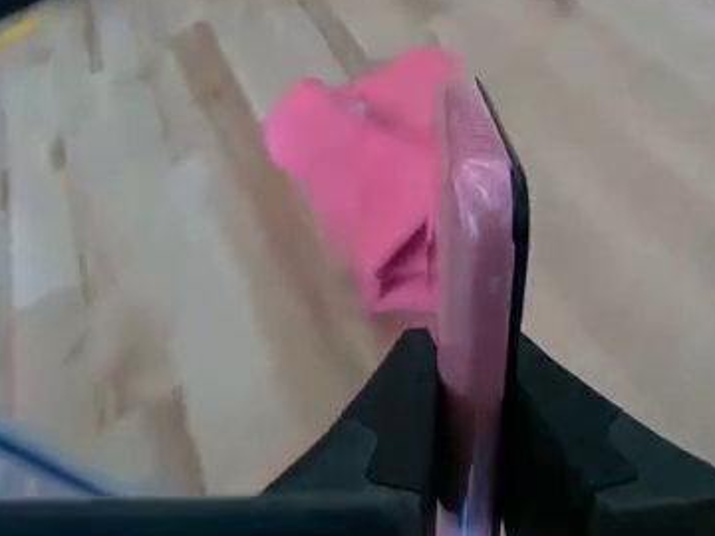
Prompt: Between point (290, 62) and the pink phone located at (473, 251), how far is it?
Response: Approx. 42 centimeters.

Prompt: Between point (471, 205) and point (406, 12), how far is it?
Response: Approx. 42 centimeters.

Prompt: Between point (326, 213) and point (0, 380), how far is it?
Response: Approx. 20 centimeters.

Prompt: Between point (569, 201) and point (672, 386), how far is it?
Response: Approx. 11 centimeters.

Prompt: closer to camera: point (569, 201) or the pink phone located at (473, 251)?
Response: The pink phone located at (473, 251).

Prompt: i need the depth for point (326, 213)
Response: Approx. 32 centimeters.

